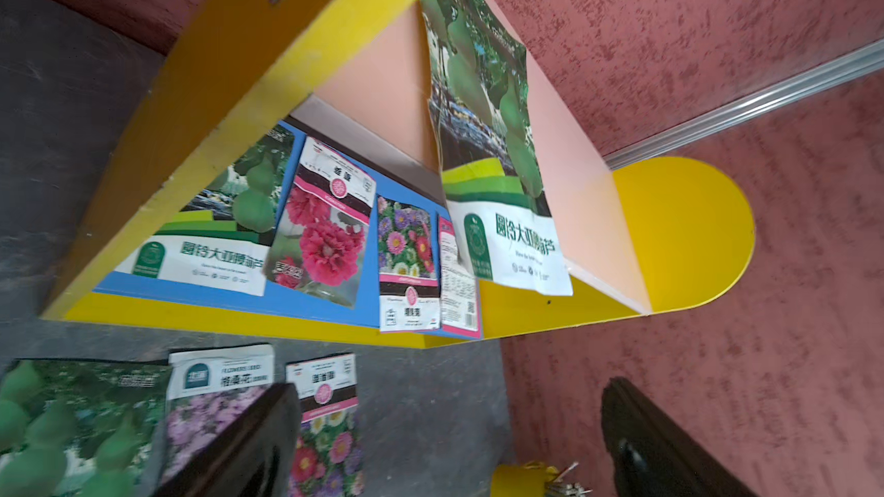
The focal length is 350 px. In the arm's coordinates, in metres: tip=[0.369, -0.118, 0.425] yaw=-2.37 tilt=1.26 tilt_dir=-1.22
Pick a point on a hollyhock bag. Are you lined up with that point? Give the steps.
Hollyhock bag: at (314, 261)
Spot straight below the gripper: (92, 432)
Error right in the picture ≈ 0.094 m
Error up in the picture ≈ 0.144 m
Picture right, in the arm's axes = (cos(yaw), sin(yaw)) = (cos(-2.37), sin(-2.37)) = (-0.717, -0.697)
Picture up, in the arm's axes = (-sin(yaw), cos(yaw)) = (0.697, -0.717)
Move = error right × picture right + error up × picture up = 0.094 × (-0.717, -0.697) + 0.144 × (0.697, -0.717) = (0.033, -0.169) m
Goal = tip + move = (0.369, -0.118) + (0.033, -0.169) = (0.402, -0.287) m
Length of the move = √(0.033² + (-0.169)²) = 0.172 m
Lined up (within 0.02 m)? 0.172 ≥ 0.02, so no
